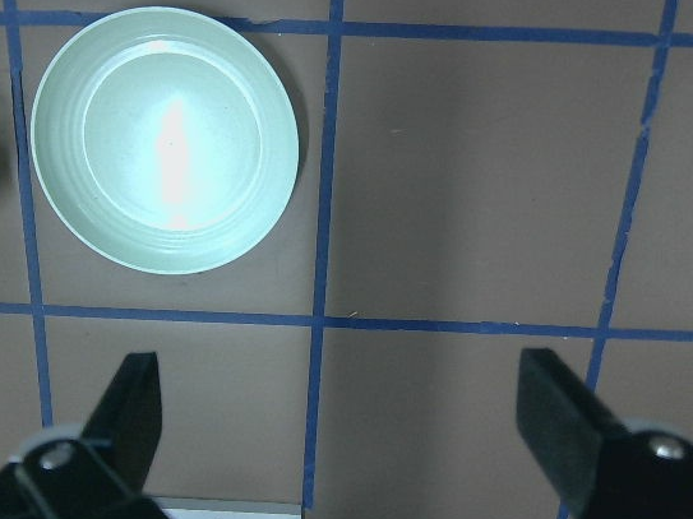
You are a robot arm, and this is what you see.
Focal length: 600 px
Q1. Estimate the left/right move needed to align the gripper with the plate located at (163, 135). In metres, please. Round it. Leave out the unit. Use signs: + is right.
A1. -0.12

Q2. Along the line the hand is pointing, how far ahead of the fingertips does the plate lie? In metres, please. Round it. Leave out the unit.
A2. 0.31

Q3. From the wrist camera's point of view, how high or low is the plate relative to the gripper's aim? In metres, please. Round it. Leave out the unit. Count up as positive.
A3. 0.04

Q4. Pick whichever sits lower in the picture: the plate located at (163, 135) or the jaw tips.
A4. the jaw tips

